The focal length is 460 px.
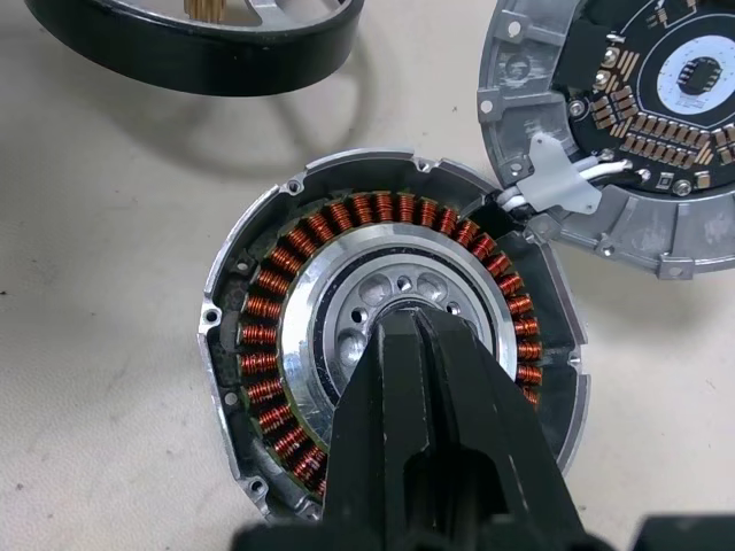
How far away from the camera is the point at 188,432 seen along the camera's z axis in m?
0.105

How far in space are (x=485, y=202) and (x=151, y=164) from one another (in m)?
0.087

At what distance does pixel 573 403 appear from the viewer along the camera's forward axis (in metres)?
0.108

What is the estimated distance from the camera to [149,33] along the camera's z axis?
0.287ft

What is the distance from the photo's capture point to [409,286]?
106 millimetres

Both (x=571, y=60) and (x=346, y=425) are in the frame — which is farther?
(x=571, y=60)

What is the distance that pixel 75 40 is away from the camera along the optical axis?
0.301ft

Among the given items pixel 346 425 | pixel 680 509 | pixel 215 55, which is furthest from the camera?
pixel 680 509

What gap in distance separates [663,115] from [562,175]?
0.024 m

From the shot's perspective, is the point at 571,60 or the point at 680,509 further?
the point at 680,509

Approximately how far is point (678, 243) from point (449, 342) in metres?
0.071

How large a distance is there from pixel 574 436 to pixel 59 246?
0.422 feet

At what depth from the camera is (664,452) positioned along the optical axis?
143 mm

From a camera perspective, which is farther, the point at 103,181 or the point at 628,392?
the point at 628,392

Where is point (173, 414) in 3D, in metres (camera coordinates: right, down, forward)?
(-0.043, 0.032, 0.105)

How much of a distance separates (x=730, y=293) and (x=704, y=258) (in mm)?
83

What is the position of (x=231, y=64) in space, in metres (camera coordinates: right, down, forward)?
(-0.027, -0.045, 0.095)

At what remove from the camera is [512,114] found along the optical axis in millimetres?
106

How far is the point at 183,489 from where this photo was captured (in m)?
0.102

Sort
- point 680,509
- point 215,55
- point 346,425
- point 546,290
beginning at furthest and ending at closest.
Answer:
point 680,509
point 546,290
point 215,55
point 346,425

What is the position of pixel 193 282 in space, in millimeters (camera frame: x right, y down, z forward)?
(-42, 1, 113)

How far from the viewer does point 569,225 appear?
0.114 metres

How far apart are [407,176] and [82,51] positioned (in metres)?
0.076
